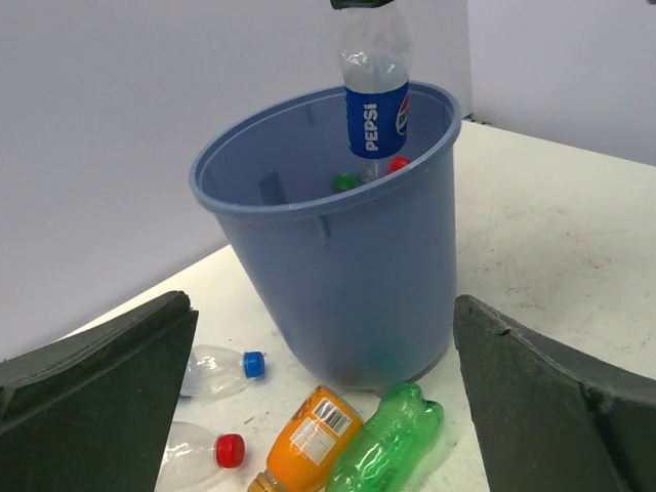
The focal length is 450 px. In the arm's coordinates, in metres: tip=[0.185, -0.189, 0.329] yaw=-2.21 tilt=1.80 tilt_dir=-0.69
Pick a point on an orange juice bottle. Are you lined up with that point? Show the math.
Orange juice bottle: pixel (324, 424)
Going straight down, the gripper lands: below the image
Error right in the image ≈ -0.064 m
Error up in the image ≈ 0.119 m
Image right, in the arm's axes = (cos(yaw), sin(yaw)) = (cos(-2.21), sin(-2.21)) = (-0.597, -0.803)
Image up, in the arm's axes = (-sin(yaw), cos(yaw)) = (0.803, -0.597)
Move = error right × image right + error up × image up = -0.064 × (-0.597, -0.803) + 0.119 × (0.803, -0.597) = (0.134, -0.020) m
New position = tip + move = (0.185, -0.189) + (0.134, -0.020) = (0.319, -0.209) m
Length of the move = √(0.134² + (-0.020)²) = 0.135 m
Lined up (within 0.02 m)? 0.135 ≥ 0.02, so no
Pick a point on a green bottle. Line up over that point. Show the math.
Green bottle: pixel (400, 433)
Going straight down, the gripper lands: below the image
Error right in the image ≈ 0.003 m
Error up in the image ≈ 0.110 m
Image right, in the arm's axes = (cos(yaw), sin(yaw)) = (cos(-2.21), sin(-2.21)) = (-0.597, -0.803)
Image up, in the arm's axes = (-sin(yaw), cos(yaw)) = (0.803, -0.597)
Move = error right × image right + error up × image up = 0.003 × (-0.597, -0.803) + 0.110 × (0.803, -0.597) = (0.087, -0.068) m
New position = tip + move = (0.185, -0.189) + (0.087, -0.068) = (0.272, -0.257) m
Length of the move = √(0.087² + (-0.068)²) = 0.110 m
Lined up before moving (within 0.02 m)? 0.110 ≥ 0.02, so no
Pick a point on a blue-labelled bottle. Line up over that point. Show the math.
Blue-labelled bottle: pixel (375, 45)
Going straight down, the gripper lands: below the image
Error right in the image ≈ 0.036 m
Error up in the image ≈ 0.268 m
Image right, in the arm's axes = (cos(yaw), sin(yaw)) = (cos(-2.21), sin(-2.21)) = (-0.597, -0.803)
Image up, in the arm's axes = (-sin(yaw), cos(yaw)) = (0.803, -0.597)
Move = error right × image right + error up × image up = 0.036 × (-0.597, -0.803) + 0.268 × (0.803, -0.597) = (0.194, -0.189) m
New position = tip + move = (0.185, -0.189) + (0.194, -0.189) = (0.379, -0.378) m
Length of the move = √(0.194² + (-0.189)²) = 0.271 m
Lined up before moving (within 0.02 m)? 0.271 ≥ 0.02, so no
